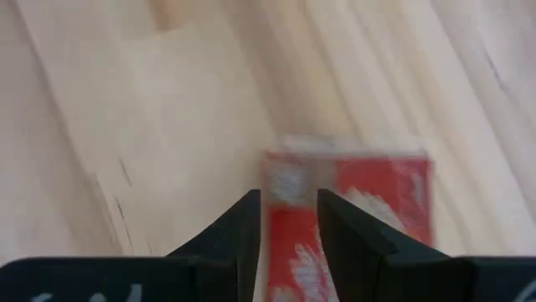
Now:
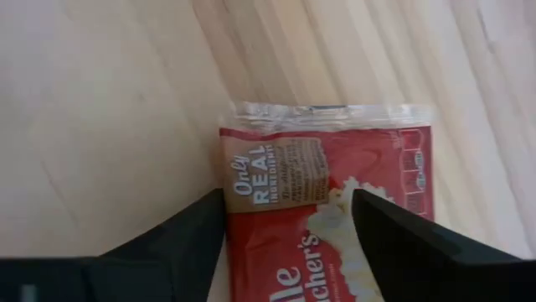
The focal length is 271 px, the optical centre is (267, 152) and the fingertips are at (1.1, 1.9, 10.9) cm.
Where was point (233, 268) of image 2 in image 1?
[272, 248]
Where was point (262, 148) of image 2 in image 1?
[293, 165]
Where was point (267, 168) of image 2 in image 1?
[295, 178]
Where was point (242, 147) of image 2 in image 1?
[279, 165]
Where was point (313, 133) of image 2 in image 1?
[327, 154]
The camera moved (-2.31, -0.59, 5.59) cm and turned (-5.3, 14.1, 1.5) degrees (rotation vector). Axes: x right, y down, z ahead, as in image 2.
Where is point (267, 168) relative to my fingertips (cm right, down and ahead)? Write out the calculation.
Same point in image 1: (295, 178)
Lens distortion: small
Corrected for the turn = (295, 178) rotated by (5.3, -14.1, -1.5) degrees = (228, 153)
Shift in x = 228 - 267 = -39 px
Pixels from centre = 228 - 267 = -39 px
Depth = (focal length × move right - pixels from centre × move ahead) / shift = (271 × (-2.31) - (-39) × 5.59) / (-39) = (-626.01 - (-218.01)) / (-39) = -408 / (-39) = 10.5 cm
Right of the camera = (x - centre x) × depth / focal length = (267 - 267) × 10.5 / 271 = 0.0 cm
Down from the camera = (y - centre y) × depth / focal length = (168 - 152) × 10.5 / 271 = 0.6 cm
From the fingertips = (right, down, depth) - fingertips = (0.0, 0.6, 10.5) - (1.1, 1.9, 10.9) = (-1.1, -1.3, -0.4) cm
Would the fingertips close on that exact spot? maybe
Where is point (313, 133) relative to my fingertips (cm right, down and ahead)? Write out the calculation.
Same point in image 1: (327, 154)
Lens distortion: small
Corrected for the turn = (327, 154) rotated by (5.3, -14.1, -1.5) degrees = (259, 128)
Shift in x = 259 - 313 = -54 px
Pixels from centre = 259 - 267 = -8 px
Depth = (focal length × move right - pixels from centre × move ahead) / shift = (271 × (-2.31) - (-8) × 5.59) / (-54) = (-626.01 - (-44.72)) / (-54) = -581.29 / (-54) = 10.8 cm
Right of the camera = (x - centre x) × depth / focal length = (313 - 267) × 10.8 / 271 = 1.8 cm
Down from the camera = (y - centre y) × depth / focal length = (133 - 152) × 10.8 / 271 = -0.8 cm
From the fingertips = (right, down, depth) - fingertips = (1.8, -0.8, 10.8) - (1.1, 1.9, 10.9) = (0.7, -2.7, -0.1) cm
Would the fingertips close on that exact spot? no
